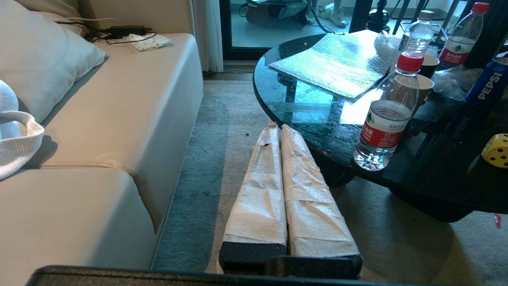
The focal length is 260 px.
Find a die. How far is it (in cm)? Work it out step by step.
Location: (496, 151)
Edge pixels: (494, 135), (494, 166)
Apparent size = 166 − 135 = 31 px
Real size ≈ 6.0 cm
Distance from the camera = focal length × real size / apparent size = 260 × 6.0 / 31 = 50.3 cm
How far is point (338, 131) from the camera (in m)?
0.577
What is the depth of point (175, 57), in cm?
89.0
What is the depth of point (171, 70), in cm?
81.5
